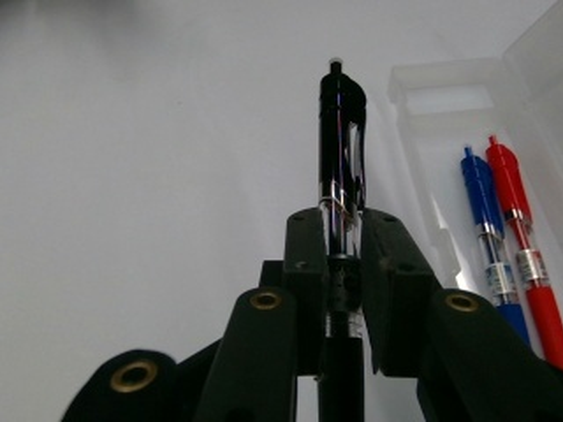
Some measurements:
the red pen at (521,229) depth: 19.2 cm
the black pen at (340,132) distance from lens: 11.6 cm
point (479,278) depth from viewpoint: 19.0 cm
farther object (the blue pen at (486,229) | point (104,176)): point (104,176)
depth at point (213,282): 20.2 cm
camera depth of point (226,396): 4.9 cm
point (502,71) distance from viewpoint: 23.8 cm
